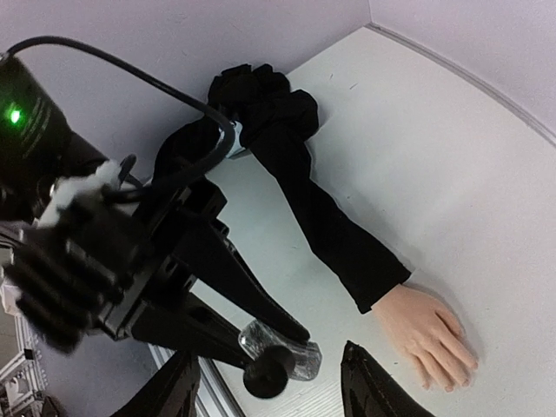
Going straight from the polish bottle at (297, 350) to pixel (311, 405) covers 30.8 centimetres.
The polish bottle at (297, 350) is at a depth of 13.0 centimetres.
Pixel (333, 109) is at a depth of 56.5 centimetres.
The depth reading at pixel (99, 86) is 47.1 centimetres.
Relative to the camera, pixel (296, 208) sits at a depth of 44.2 centimetres.
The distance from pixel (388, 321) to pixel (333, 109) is 40.9 centimetres.
